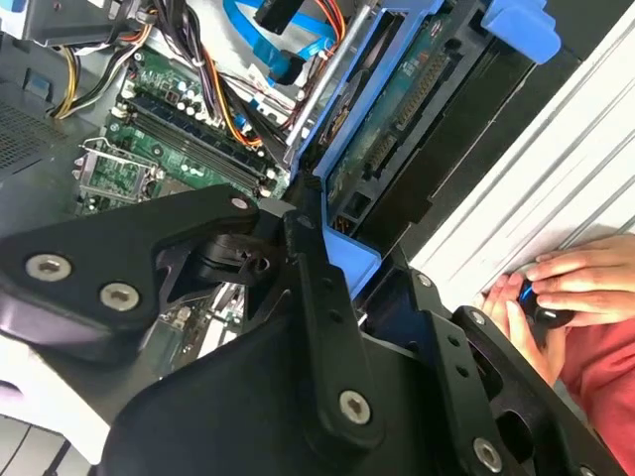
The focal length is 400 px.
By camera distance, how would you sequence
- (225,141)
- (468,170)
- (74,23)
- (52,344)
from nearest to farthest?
(52,344), (468,170), (74,23), (225,141)

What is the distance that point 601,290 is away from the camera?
0.394m

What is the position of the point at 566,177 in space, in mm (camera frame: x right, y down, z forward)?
(259, -61, 403)

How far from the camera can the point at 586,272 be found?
392 mm

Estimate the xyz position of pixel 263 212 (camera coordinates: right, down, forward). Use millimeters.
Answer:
(-15, -7, 115)

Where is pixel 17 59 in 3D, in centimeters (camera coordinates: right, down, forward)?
(-27.1, -16.0, 35.4)

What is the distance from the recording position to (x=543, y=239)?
439 millimetres

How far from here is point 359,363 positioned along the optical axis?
72mm

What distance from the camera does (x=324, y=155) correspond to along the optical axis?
0.523 feet

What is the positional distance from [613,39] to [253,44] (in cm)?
33.9

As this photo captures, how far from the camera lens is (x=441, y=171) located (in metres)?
0.115

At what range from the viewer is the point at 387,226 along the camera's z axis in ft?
0.414

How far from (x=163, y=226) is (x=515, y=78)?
95 millimetres

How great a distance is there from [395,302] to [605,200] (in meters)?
0.412

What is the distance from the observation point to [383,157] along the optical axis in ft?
0.391

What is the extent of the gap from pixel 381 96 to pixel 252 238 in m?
0.064

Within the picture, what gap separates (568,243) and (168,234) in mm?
477

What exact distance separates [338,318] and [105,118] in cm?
38.4

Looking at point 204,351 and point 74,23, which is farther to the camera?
point 204,351

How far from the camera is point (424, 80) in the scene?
10.8 centimetres

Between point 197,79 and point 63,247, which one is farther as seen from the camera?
point 197,79

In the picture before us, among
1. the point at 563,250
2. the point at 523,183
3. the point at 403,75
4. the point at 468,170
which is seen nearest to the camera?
the point at 403,75
